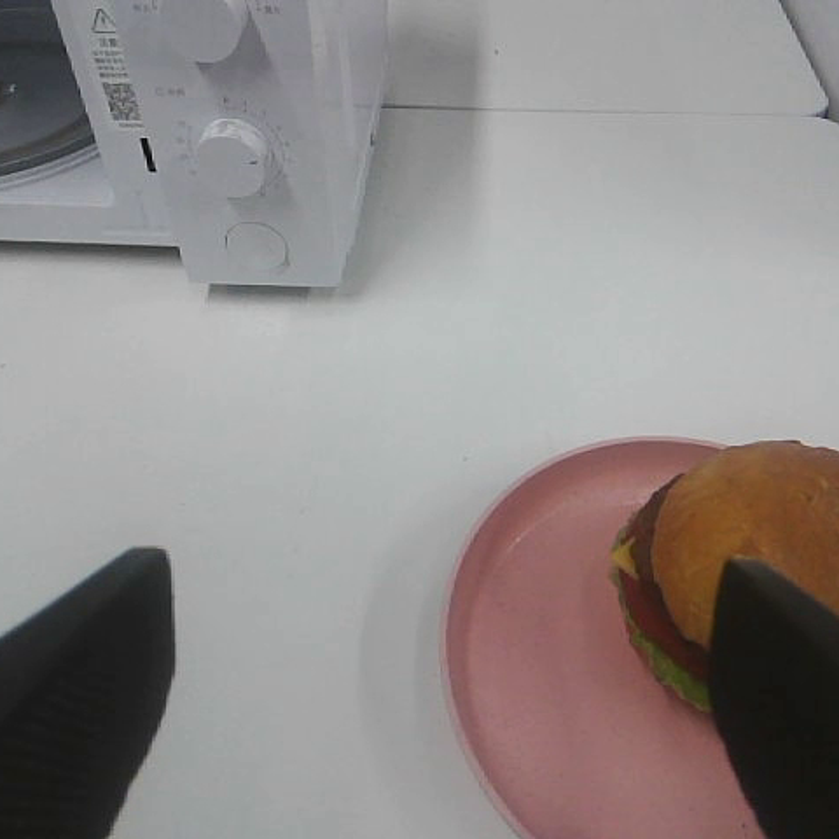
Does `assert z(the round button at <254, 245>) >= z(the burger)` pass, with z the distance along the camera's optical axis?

yes

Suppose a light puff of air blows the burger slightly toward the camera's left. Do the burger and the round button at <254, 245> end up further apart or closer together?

closer together

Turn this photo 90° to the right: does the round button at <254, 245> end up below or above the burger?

above

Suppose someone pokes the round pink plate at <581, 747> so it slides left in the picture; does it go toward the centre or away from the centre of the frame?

toward the centre

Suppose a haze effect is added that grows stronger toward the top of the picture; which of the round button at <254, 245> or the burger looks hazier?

the round button

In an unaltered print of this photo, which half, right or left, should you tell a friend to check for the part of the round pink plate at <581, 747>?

right

